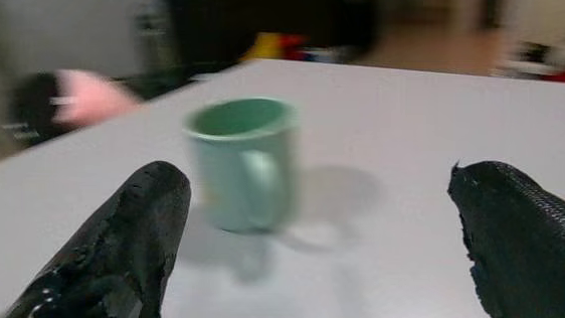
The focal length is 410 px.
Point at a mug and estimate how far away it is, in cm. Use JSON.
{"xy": [242, 161], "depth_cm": 27.1}
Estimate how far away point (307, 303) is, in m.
0.251
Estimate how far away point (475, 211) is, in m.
0.091
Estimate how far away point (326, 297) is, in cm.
25.3
